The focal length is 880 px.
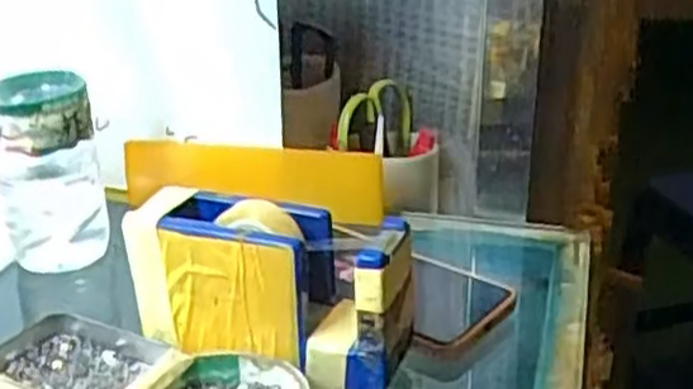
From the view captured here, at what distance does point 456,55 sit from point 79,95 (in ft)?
0.94

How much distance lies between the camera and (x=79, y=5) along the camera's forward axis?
25.53 inches

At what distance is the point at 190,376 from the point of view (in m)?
0.42

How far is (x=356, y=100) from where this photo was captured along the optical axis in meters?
0.65

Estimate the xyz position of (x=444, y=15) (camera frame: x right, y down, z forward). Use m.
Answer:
(0.075, -0.137, 0.676)

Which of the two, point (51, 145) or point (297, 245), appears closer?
point (297, 245)

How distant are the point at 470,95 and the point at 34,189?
33.2cm

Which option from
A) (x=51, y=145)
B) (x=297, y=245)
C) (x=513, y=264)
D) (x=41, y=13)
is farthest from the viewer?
(x=41, y=13)

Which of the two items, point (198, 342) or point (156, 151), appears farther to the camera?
point (156, 151)

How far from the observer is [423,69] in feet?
2.25

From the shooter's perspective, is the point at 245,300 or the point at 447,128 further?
the point at 447,128

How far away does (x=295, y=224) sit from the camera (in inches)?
16.63

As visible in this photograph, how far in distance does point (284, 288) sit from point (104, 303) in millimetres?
218

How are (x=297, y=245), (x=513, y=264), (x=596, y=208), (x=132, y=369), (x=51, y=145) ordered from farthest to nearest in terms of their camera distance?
(x=596, y=208), (x=513, y=264), (x=51, y=145), (x=132, y=369), (x=297, y=245)

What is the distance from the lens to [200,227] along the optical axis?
0.42 metres

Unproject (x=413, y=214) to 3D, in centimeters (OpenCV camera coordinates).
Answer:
(4.7, 1.4, 61.4)

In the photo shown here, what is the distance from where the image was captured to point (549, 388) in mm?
434

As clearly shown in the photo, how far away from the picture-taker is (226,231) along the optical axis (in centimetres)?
41.3

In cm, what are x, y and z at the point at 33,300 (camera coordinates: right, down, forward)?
(-20.7, 7.1, 57.7)

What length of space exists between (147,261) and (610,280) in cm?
120.9

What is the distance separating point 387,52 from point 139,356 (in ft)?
1.15

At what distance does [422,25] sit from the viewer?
0.69 meters

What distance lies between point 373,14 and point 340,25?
0.03 m
